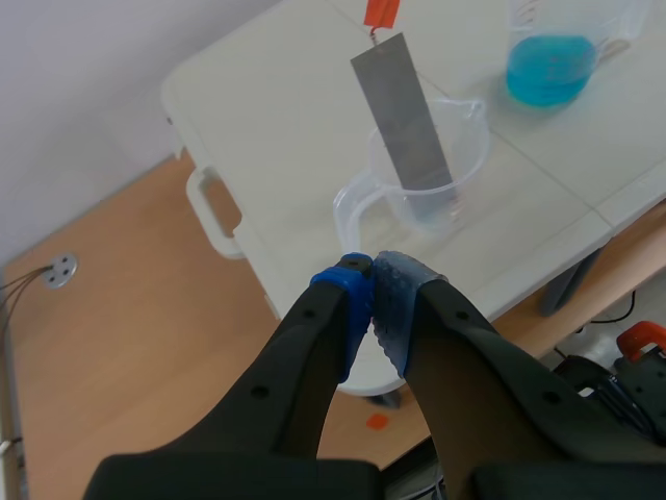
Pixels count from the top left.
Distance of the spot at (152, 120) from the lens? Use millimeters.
768 mm
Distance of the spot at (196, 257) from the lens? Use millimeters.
693 mm
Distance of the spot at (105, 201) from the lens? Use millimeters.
818 mm
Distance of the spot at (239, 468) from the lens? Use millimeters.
45 mm
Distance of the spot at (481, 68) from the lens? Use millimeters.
442 mm
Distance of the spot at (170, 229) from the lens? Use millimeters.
737 mm
